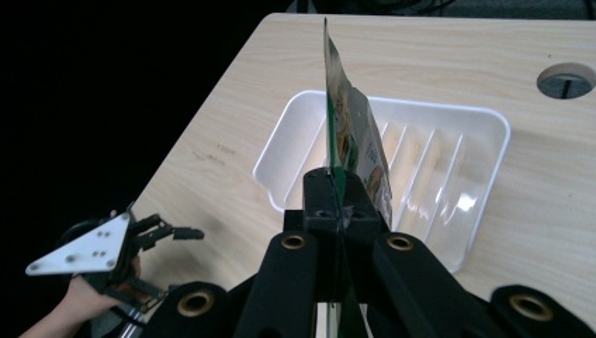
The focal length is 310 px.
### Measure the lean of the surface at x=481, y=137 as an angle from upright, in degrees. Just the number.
5

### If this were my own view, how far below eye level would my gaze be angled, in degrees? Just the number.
52

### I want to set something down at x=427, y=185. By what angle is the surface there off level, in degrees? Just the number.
5

